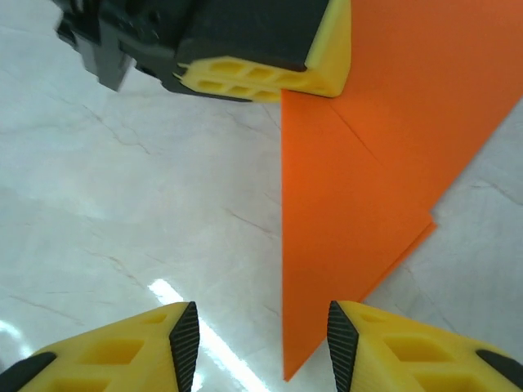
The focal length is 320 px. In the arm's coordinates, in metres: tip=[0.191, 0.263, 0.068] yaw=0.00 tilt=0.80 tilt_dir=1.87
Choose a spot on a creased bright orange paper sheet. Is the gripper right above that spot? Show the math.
Creased bright orange paper sheet: at (373, 154)
Where the gripper would land: (293, 311)
Error right in the picture ≈ 0.038 m
Error up in the picture ≈ 0.065 m
Picture right, in the arm's axes = (cos(yaw), sin(yaw)) = (cos(0.00), sin(0.00)) = (1.000, 0.000)
Picture up, in the arm's axes = (-sin(yaw), cos(yaw)) = (0.000, 1.000)
Move = error right × picture right + error up × picture up = 0.038 × (1.000, 0.000) + 0.065 × (0.000, 1.000) = (0.038, 0.065) m
Target = tip + move = (0.191, 0.263) + (0.038, 0.065) = (0.229, 0.328) m
Distance to move = √(0.038² + 0.065²) = 0.075 m
Lined up (within 0.02 m)? 0.075 ≥ 0.02, so no
